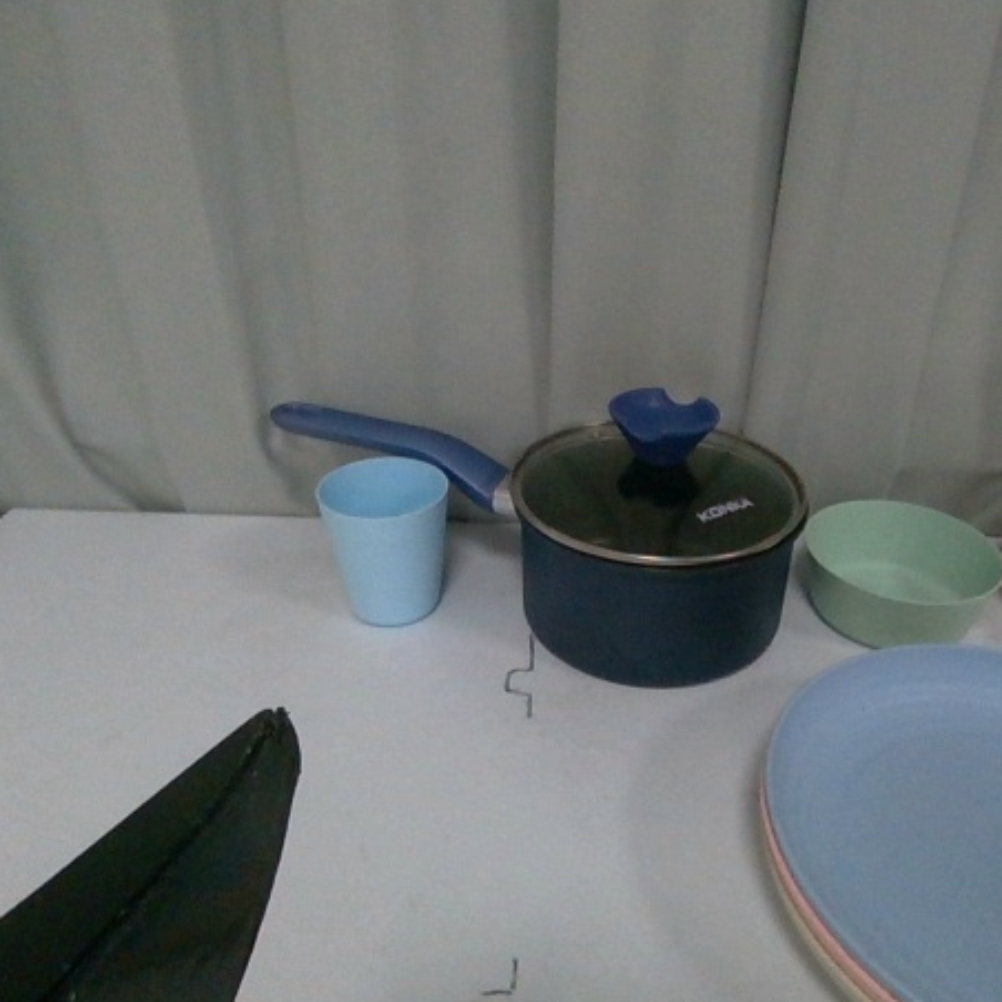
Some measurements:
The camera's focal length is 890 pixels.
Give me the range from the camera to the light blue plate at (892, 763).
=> About 44cm from the camera.
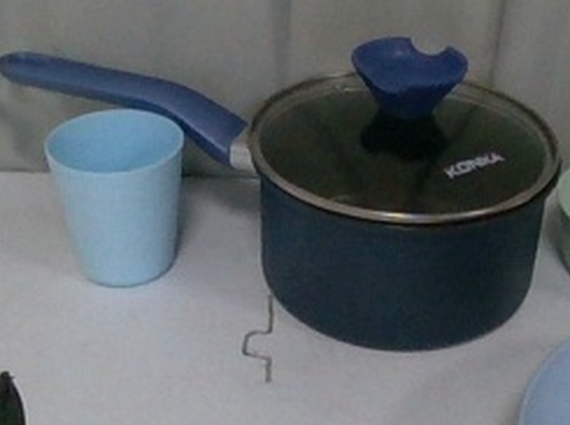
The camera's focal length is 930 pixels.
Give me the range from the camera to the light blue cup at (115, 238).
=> About 52cm from the camera.
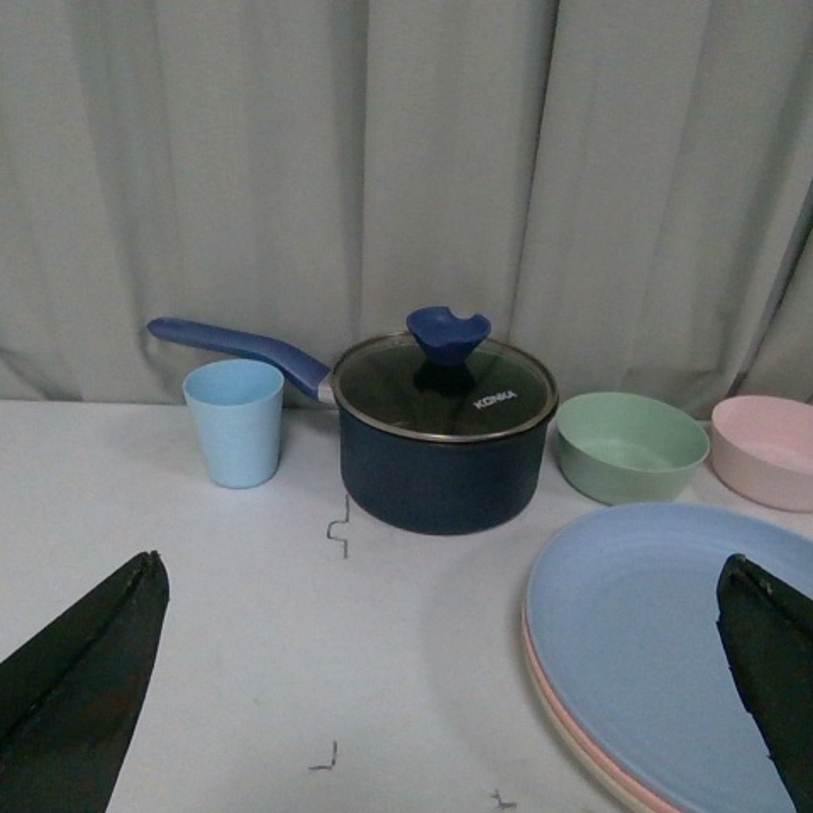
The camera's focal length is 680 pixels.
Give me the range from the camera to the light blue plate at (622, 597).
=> About 43cm from the camera.
